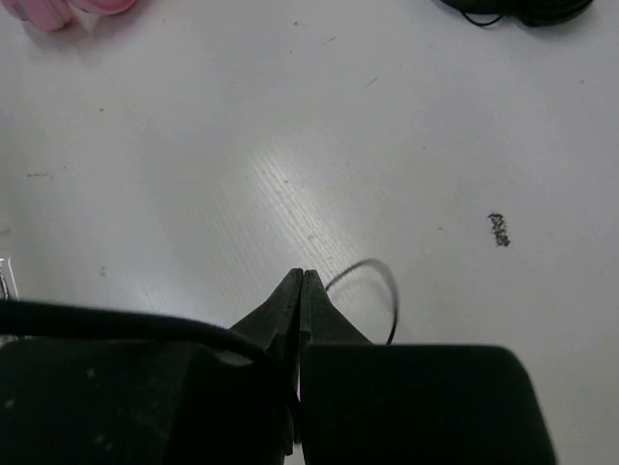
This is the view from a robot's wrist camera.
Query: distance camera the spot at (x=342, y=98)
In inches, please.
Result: 14 in.
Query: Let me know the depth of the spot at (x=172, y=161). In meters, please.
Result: 0.35 m.
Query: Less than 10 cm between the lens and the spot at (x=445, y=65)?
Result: No.
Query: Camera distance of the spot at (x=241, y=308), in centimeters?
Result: 31 cm.
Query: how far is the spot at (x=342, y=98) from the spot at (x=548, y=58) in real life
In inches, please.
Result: 7 in.
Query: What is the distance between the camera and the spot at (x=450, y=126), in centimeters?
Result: 33 cm.
